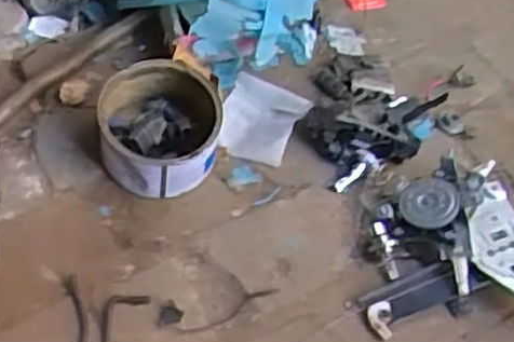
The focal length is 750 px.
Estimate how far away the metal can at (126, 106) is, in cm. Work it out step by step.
Edge pixels: (159, 59), (159, 199)
Physical span ≈ 18.2 cm
Span in the image = 199 − 59 = 140 px
Depth = focal length × physical span / span in the image = 750 × 18.2 / 140 = 97.5 cm
